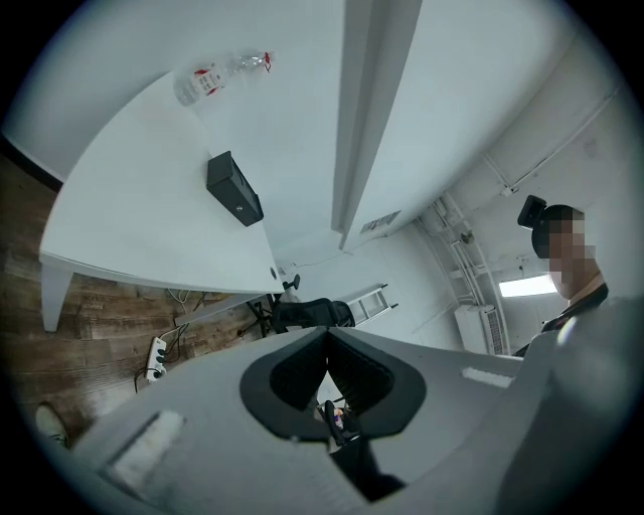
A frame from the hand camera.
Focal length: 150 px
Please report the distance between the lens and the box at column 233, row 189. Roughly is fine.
The z-distance from the camera to the box at column 233, row 189 is 0.4 m.
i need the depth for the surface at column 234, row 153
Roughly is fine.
The depth at the surface at column 234, row 153 is 0.5 m.
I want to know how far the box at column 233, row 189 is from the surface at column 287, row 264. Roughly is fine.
The vector from the box at column 233, row 189 to the surface at column 287, row 264 has a length of 1.9 m.
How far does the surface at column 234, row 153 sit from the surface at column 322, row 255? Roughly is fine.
The 3D distance between the surface at column 322, row 255 and the surface at column 234, row 153 comes to 1.9 m.
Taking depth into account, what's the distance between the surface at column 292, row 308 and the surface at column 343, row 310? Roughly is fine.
Measured in 3D, the distance from the surface at column 292, row 308 to the surface at column 343, row 310 is 0.4 m.
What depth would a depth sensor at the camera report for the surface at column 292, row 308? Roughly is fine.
Seen from the camera, the surface at column 292, row 308 lies at a depth of 1.3 m.
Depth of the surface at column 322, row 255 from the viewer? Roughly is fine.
In camera coordinates, the surface at column 322, row 255 has a depth of 2.3 m.
